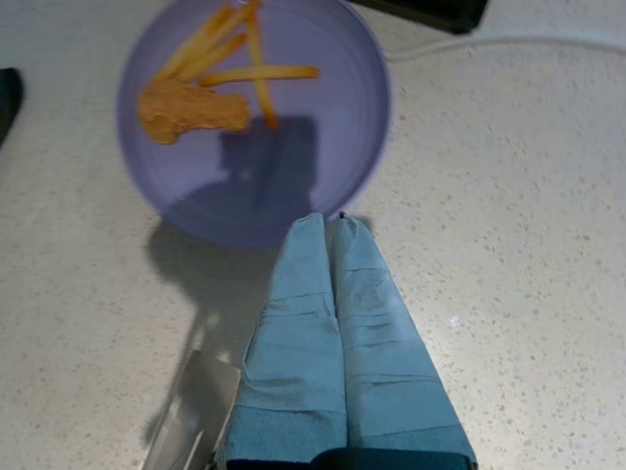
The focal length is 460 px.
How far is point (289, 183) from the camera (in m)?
0.336
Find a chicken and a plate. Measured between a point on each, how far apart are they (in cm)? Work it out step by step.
Chicken: pixel (180, 107), depth ≈ 32.3 cm
Plate: pixel (230, 185), depth ≈ 34.0 cm
Difference across the image ≈ 6.2 cm
Depth difference = 34.0 − 32.3 = 1.7 cm
Distance = √(difference across the image² + depth difference²) = √(6.2² + 1.7²) = 6.4 cm
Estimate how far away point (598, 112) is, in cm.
32.3
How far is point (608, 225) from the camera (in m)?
0.313
